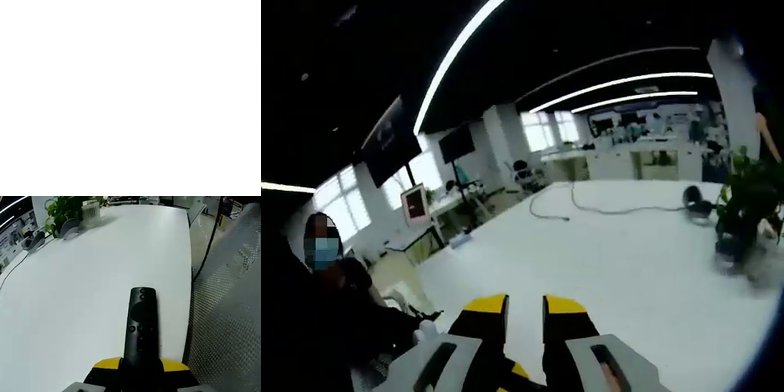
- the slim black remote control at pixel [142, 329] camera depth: 11.7 centimeters
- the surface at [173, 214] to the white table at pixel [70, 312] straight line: 86.8 centimeters
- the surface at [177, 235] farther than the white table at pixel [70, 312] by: 17.3 centimeters
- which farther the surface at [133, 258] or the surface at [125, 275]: the surface at [133, 258]
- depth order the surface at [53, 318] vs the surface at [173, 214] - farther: the surface at [173, 214]
